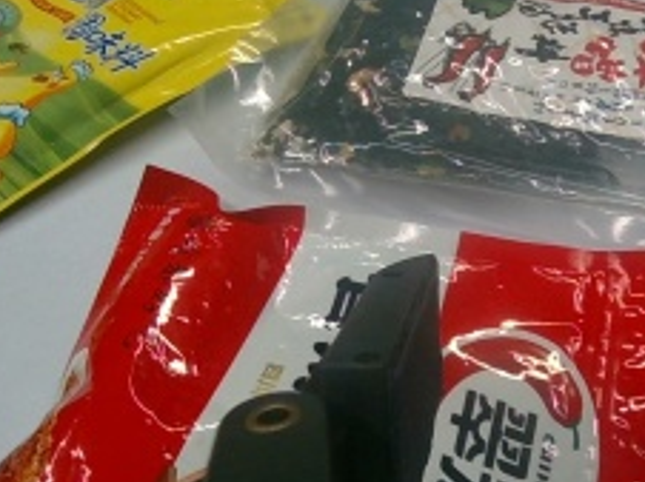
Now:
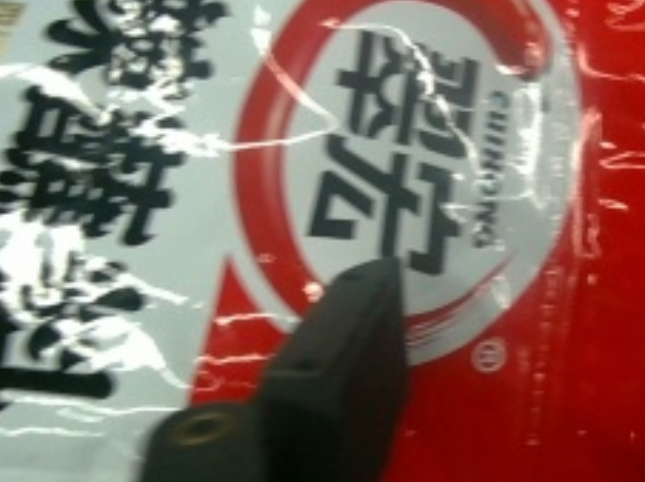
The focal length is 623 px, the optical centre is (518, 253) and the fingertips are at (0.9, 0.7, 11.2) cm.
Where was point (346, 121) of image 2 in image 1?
[454, 447]
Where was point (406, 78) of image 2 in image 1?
[493, 423]
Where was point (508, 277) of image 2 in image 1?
out of view
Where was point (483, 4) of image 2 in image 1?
[543, 377]
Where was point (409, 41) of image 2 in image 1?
[496, 398]
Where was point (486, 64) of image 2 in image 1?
[542, 416]
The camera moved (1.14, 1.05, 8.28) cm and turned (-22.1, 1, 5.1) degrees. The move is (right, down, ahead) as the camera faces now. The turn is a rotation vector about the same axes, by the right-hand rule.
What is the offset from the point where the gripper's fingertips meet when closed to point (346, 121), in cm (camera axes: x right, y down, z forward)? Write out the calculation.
Same point in image 1: (454, 447)
Lens distortion: small
Without the rotation = (454, 447) rotated by (22.1, -1, -5.1) degrees = (452, 206)
Disparity in x = 452 - 346 = 106 px
Pixels from centre = 452 - 518 = -66 px
Depth = (focal length * move right - pixels from centre * move ahead) / disparity = (623 * 1.14 - (-66) * 8.28) / 106 = (710.22 - (-546.48)) / 106 = 1256.7 / 106 = 11.9 cm
Right of the camera = (x - centre x) * depth / focal length = (346 - 518) * 11.9 / 623 = -3.3 cm
Down from the camera = (y - centre y) * depth / focal length = (121 - 253) * 11.9 / 623 = -2.5 cm
Offset = (right, down, depth) - fingertips = (-3.3, -2.5, 11.9) - (0.9, 0.7, 11.2) = (-4.2, -3.2, 0.7) cm
Would closing now pinch that exact spot? no
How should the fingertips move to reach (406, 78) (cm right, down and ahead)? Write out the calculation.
Same point in image 1: (493, 423)
Lens distortion: small
Without the rotation = (493, 423) rotated by (22.1, -1, -5.1) degrees = (487, 181)
Disparity in y = 181 - 78 = 103 px
Pixels from centre = 181 - 253 = -72 px
Depth = (focal length * move down - pixels from centre * move ahead) / disparity = (623 * 1.05 - (-72) * 8.28) / 103 = (654.15 - (-596.16)) / 103 = 1250.31 / 103 = 12.1 cm
Right of the camera = (x - centre x) * depth / focal length = (406 - 518) * 12.1 / 623 = -2.2 cm
Down from the camera = (y - centre y) * depth / focal length = (78 - 253) * 12.1 / 623 = -3.4 cm
Offset = (right, down, depth) - fingertips = (-2.2, -3.4, 12.1) - (0.9, 0.7, 11.2) = (-3.1, -4.1, 0.9) cm
Would closing now pinch that exact spot? no
